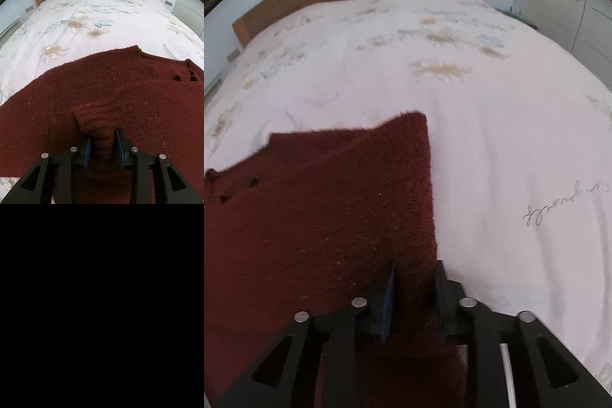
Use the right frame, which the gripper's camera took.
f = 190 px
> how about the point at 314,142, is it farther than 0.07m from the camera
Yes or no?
Yes
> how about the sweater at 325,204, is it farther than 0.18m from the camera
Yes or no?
No
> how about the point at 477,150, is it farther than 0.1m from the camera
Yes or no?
Yes
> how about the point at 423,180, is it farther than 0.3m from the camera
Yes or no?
No
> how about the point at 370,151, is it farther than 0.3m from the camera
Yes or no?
No
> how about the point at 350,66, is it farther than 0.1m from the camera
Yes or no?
Yes
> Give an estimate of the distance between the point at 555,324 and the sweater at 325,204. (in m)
Around 0.201m
